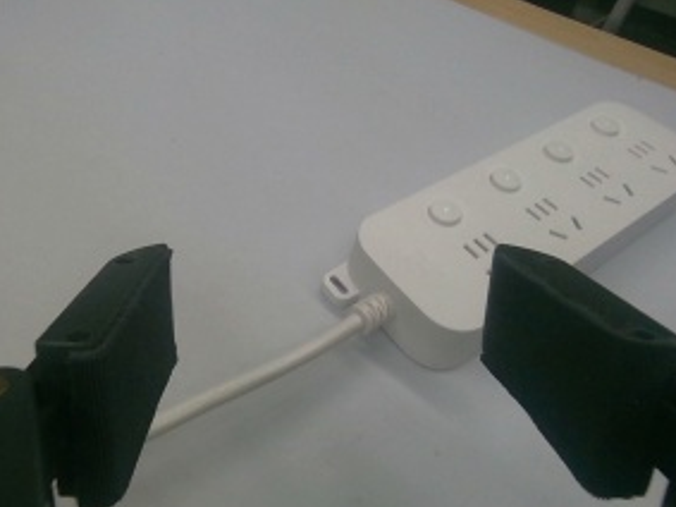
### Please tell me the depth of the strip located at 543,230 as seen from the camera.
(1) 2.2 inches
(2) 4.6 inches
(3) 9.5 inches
3

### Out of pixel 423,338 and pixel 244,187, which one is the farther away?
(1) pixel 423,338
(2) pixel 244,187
2

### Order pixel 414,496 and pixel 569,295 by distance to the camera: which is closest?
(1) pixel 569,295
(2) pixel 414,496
1

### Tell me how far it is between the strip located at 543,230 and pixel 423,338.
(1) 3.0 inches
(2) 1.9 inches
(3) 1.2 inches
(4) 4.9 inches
1

